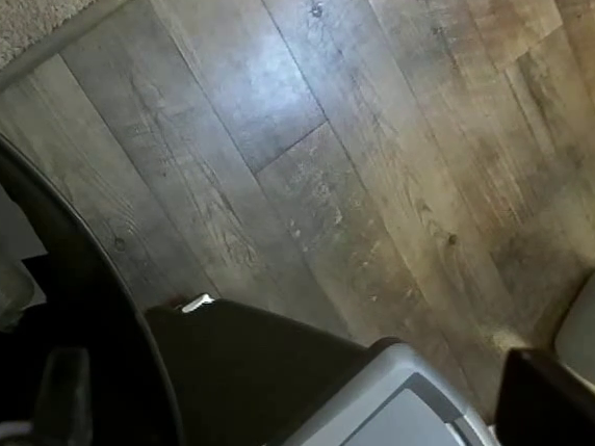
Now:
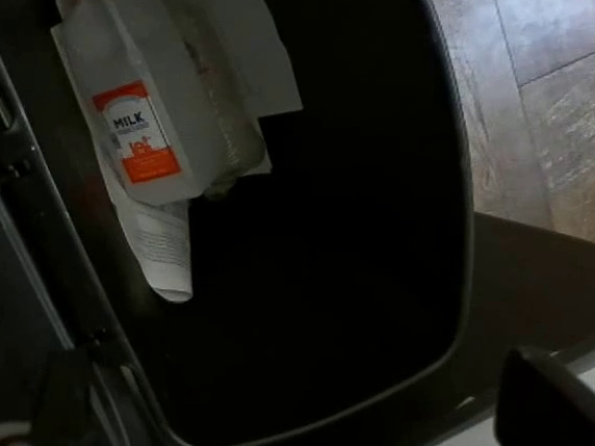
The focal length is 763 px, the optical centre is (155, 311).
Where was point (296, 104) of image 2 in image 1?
[42, 250]
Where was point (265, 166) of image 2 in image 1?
[40, 298]
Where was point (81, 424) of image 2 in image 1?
on the gripper
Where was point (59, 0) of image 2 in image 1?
out of view
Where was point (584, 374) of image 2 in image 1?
out of view
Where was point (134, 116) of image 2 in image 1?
out of view
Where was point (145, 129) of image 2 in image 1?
out of view
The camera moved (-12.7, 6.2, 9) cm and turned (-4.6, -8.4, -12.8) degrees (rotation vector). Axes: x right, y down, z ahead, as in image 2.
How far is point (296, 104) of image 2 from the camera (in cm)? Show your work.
Match in image 1: (42, 250)
Lens distortion: small
Without the rotation = (42, 250) rotated by (4.6, 8.4, 12.8) degrees = (176, 178)
Shift in x = 176 - 296 = -120 px
Pixels from centre = 176 - 155 = 21 px
Depth = (focal length * move right - pixels from centre * move ahead) / shift = (763 * (-12.7) - 21 * 9) / (-120) = (-9690.1 - 189) / (-120) = -9879.1 / (-120) = 82.3 cm
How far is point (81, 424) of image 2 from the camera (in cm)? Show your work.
Match in image 1: it moves with the camera, so can't triangulate
Depth ≈ 12.8 cm
